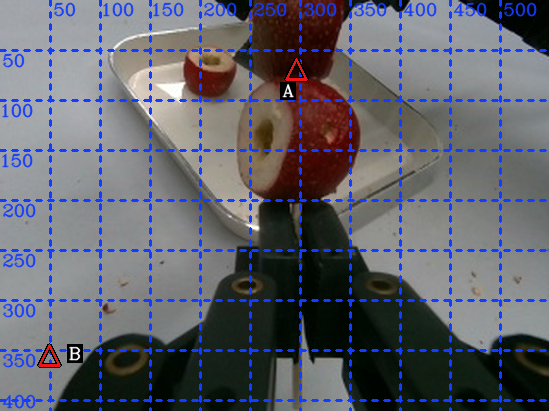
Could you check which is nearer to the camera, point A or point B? point A
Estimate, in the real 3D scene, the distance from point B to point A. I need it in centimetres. 11.2
